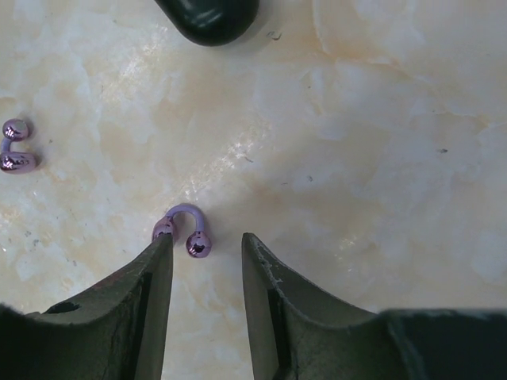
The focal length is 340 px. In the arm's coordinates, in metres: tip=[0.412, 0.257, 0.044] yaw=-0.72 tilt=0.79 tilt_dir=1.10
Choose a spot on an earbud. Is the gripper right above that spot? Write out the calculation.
Earbud: pixel (17, 163)
Going straight down, the gripper lands at: (219, 228)
Offset right in the image ≈ -0.109 m
Offset up in the image ≈ 0.031 m
Image right, in the arm's axes = (cos(yaw), sin(yaw)) = (cos(-0.72), sin(-0.72)) = (0.752, -0.659)
Image up, in the arm's axes = (-sin(yaw), cos(yaw)) = (0.659, 0.752)
Move = offset right * image right + offset up * image up = -0.109 * (0.752, -0.659) + 0.031 * (0.659, 0.752) = (-0.062, 0.095) m
New position = tip + move = (0.412, 0.257) + (-0.062, 0.095) = (0.350, 0.352) m
Distance to move = sqrt((-0.062)^2 + 0.095^2) = 0.113 m
Lined up (within 0.02 m)? 0.113 >= 0.02, so no
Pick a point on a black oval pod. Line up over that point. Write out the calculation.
Black oval pod: pixel (213, 21)
Going straight down, the gripper lands at: (219, 228)
Offset right in the image ≈ 0.002 m
Offset up in the image ≈ 0.091 m
Image right, in the arm's axes = (cos(yaw), sin(yaw)) = (cos(-0.72), sin(-0.72)) = (0.752, -0.659)
Image up, in the arm's axes = (-sin(yaw), cos(yaw)) = (0.659, 0.752)
Move = offset right * image right + offset up * image up = 0.002 * (0.752, -0.659) + 0.091 * (0.659, 0.752) = (0.061, 0.067) m
New position = tip + move = (0.412, 0.257) + (0.061, 0.067) = (0.473, 0.324) m
Distance to move = sqrt(0.061^2 + 0.067^2) = 0.091 m
Lined up to begin with (within 0.02 m)? 0.091 >= 0.02, so no
